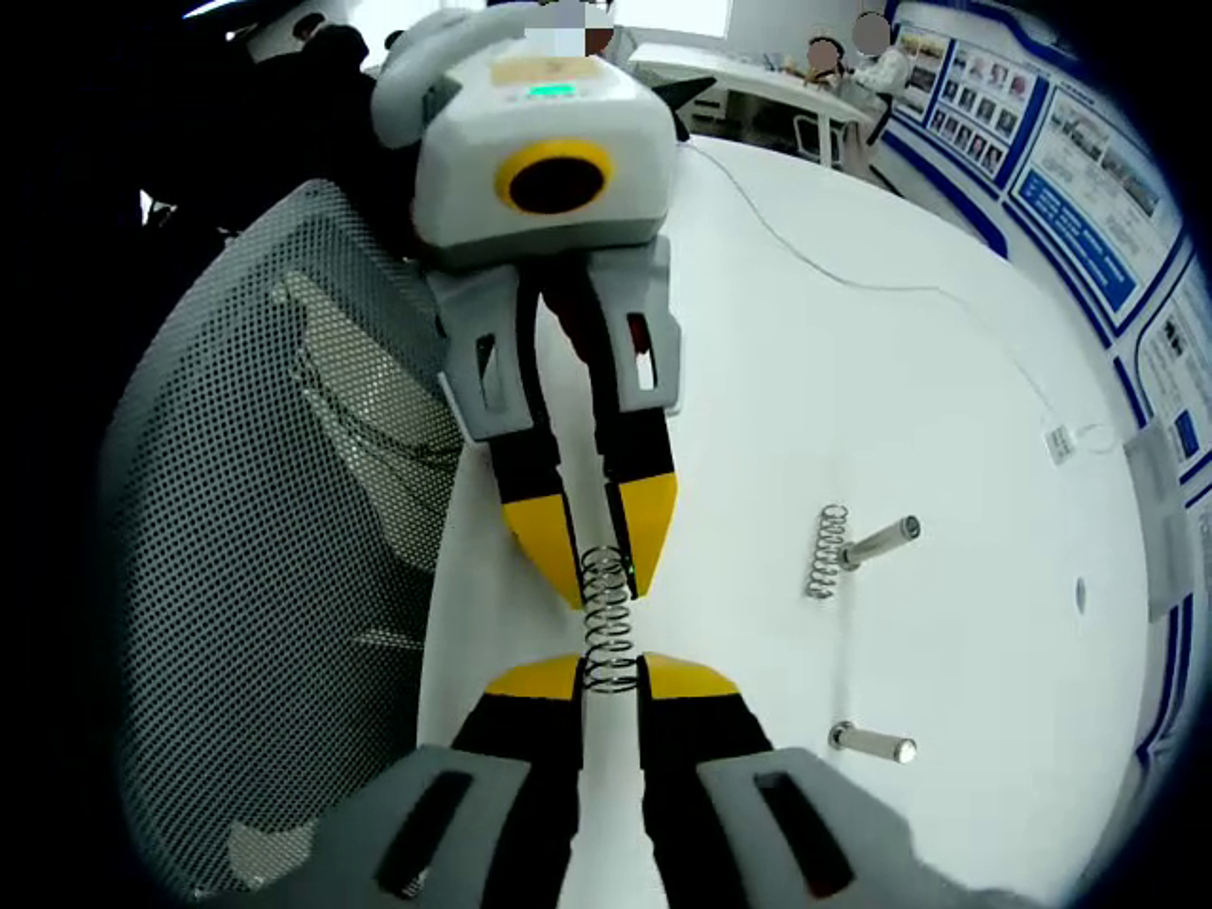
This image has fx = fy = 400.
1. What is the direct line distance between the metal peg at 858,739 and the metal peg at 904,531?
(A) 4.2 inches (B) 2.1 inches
A
